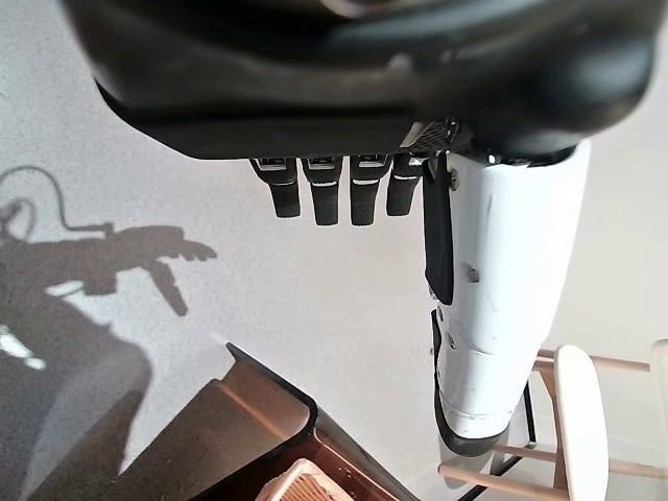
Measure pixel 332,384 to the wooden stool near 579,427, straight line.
0.582 metres
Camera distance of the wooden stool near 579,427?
0.777 metres
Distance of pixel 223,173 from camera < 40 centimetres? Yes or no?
No
